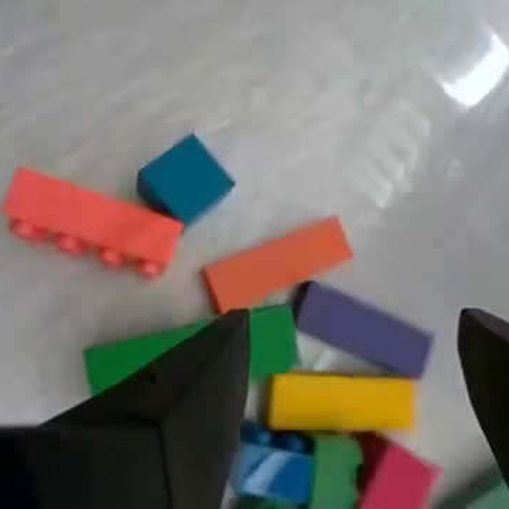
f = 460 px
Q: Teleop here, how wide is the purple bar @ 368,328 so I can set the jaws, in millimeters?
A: About 26 millimeters
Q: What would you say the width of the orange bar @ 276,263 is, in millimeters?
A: About 24 millimeters
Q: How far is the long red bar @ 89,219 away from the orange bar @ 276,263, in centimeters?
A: About 8.3 centimeters
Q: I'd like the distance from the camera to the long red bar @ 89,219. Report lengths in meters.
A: About 0.176 meters
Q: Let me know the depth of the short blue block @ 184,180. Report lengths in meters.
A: About 0.194 meters
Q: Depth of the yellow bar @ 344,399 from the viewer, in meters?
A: About 0.220 meters
